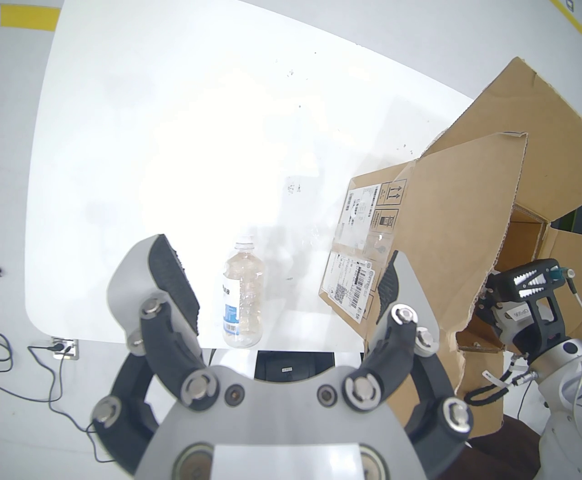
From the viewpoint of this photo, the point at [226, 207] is 0.367 meters away.
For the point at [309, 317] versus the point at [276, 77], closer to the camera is the point at [276, 77].
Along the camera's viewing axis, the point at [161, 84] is 0.319 meters out.
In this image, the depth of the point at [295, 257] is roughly 0.409 meters.
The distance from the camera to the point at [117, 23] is 0.290 meters.
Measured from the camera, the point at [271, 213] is 0.387 meters away.
